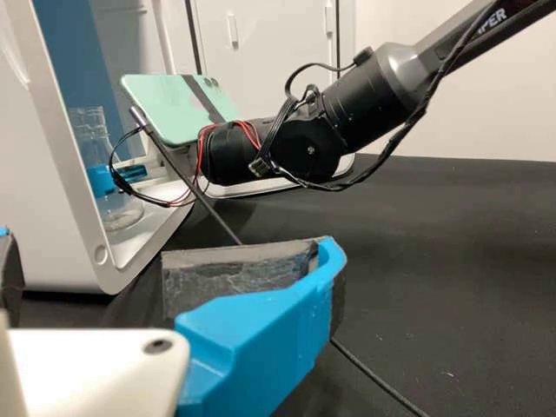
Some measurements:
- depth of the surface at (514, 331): 0.326 meters
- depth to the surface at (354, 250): 0.454 meters
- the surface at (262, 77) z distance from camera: 0.569 meters
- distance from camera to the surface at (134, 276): 0.428 meters
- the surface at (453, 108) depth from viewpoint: 0.665 meters
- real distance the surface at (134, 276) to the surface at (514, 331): 0.368 meters
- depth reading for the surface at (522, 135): 0.637 meters
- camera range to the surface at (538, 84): 0.604 meters
